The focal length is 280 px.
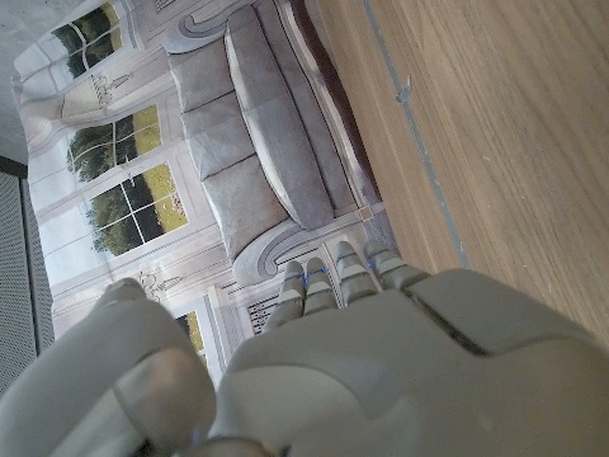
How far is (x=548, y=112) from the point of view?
0.174 m

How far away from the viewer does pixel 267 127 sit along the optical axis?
0.654 metres

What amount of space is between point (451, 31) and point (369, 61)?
229mm

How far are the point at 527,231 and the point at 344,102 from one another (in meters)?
0.520

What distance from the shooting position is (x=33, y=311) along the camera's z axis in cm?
114.1

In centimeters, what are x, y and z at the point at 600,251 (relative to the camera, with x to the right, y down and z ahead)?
(15.8, 1.2, 16.6)

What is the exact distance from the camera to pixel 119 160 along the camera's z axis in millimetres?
668

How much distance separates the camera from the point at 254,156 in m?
0.647

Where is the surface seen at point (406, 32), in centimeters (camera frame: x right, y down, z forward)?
(10.4, -18.6, 31.2)

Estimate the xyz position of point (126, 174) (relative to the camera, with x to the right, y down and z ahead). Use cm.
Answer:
(-43.8, -12.1, 65.7)

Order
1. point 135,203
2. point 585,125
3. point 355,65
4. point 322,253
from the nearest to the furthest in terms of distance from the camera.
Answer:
1. point 585,125
2. point 355,65
3. point 322,253
4. point 135,203

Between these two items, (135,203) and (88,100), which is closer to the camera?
(135,203)

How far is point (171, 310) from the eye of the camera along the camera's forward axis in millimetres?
621

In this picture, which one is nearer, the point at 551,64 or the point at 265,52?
the point at 551,64

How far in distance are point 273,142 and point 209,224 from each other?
228 mm

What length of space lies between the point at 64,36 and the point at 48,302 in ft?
3.492

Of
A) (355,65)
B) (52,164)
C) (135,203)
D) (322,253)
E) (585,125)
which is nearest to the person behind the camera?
(585,125)

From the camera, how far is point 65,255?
25.82 inches

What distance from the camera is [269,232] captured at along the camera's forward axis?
0.628 m

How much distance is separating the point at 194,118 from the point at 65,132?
1.228 ft

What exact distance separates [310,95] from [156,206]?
0.437 metres

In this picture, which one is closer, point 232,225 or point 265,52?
point 232,225

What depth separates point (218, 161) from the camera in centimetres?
65.1
